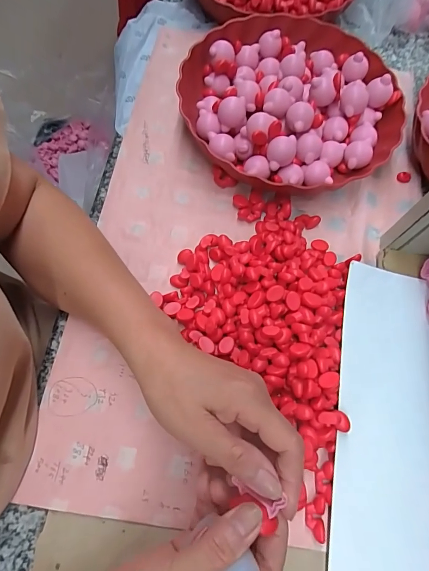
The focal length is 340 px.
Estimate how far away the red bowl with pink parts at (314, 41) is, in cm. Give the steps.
Endpoints: (179, 103), (404, 103)
Real span ≈ 25.1 cm
Span in the image = 404 - 179 = 225 px
Distance = focal length * real span / span in the image = 340 * 25.1 / 225 = 37.9 cm
